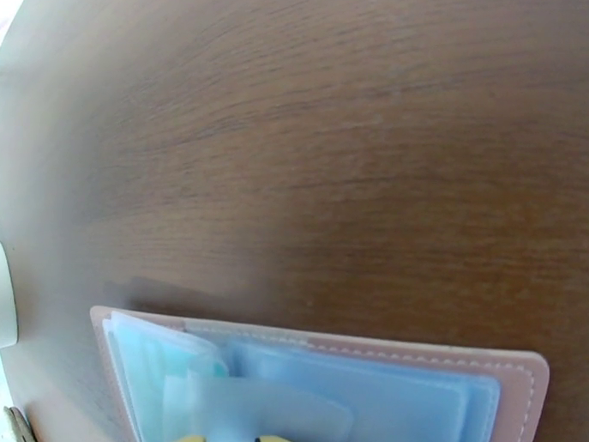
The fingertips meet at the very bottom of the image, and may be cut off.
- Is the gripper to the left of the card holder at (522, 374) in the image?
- Yep
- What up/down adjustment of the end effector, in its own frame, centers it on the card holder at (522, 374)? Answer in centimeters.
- Up 4.0 centimetres
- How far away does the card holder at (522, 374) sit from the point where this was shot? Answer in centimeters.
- Approximately 5.3 centimetres
